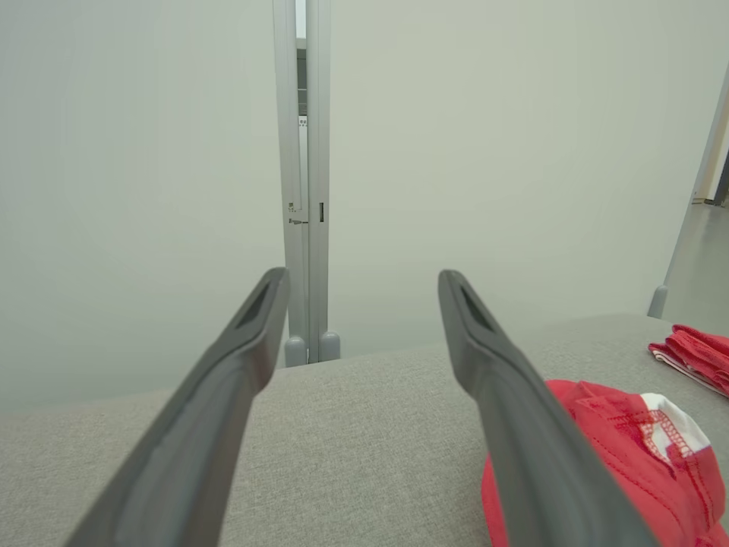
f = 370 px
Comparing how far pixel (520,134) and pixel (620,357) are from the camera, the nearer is pixel (620,357).
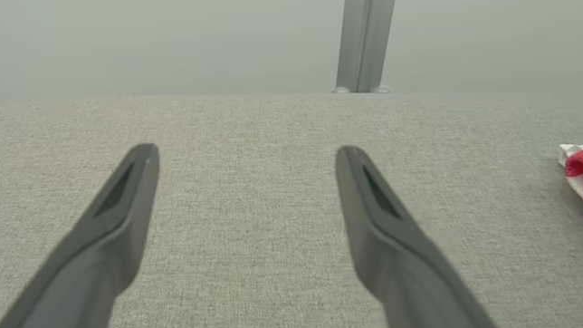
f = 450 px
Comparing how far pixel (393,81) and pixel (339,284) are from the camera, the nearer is pixel (339,284).
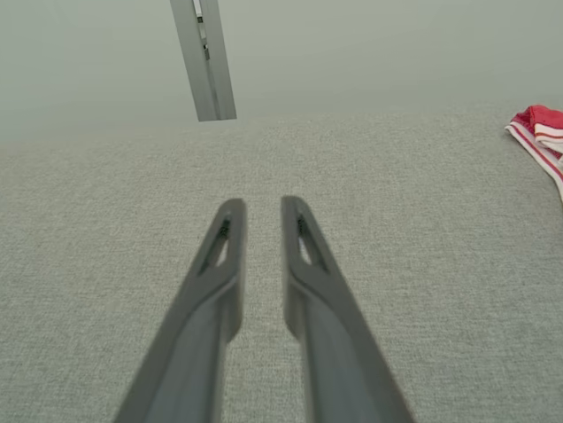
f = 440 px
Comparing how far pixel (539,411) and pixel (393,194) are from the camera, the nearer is pixel (539,411).
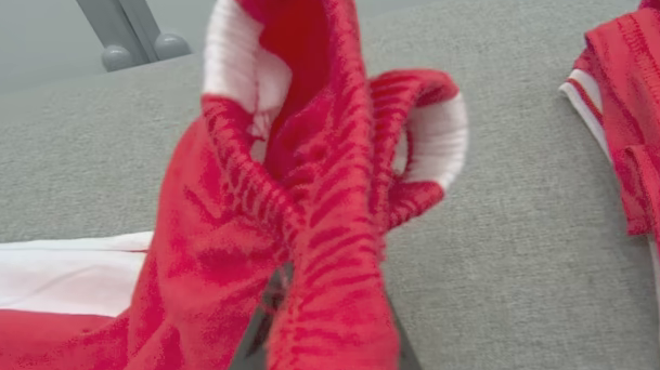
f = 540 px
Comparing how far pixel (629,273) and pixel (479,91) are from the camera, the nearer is pixel (629,273).
